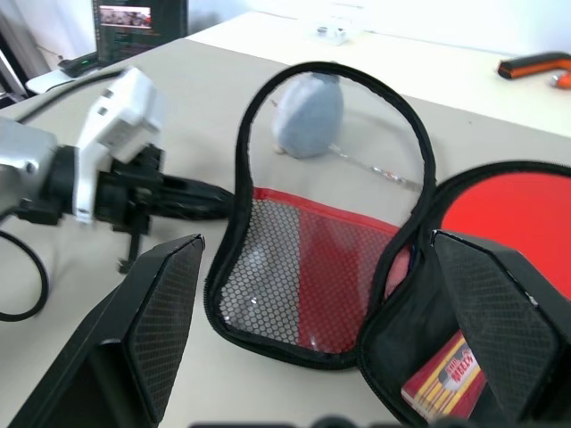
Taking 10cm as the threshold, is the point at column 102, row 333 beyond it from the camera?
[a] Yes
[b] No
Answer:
[b] No
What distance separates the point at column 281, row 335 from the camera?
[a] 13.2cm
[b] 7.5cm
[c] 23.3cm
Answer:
[c] 23.3cm
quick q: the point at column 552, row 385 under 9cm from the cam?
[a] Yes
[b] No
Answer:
[a] Yes
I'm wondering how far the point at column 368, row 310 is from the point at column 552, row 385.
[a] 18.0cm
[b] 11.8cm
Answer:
[a] 18.0cm
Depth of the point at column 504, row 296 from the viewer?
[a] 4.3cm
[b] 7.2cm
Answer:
[b] 7.2cm
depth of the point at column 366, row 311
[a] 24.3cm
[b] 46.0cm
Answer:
[a] 24.3cm
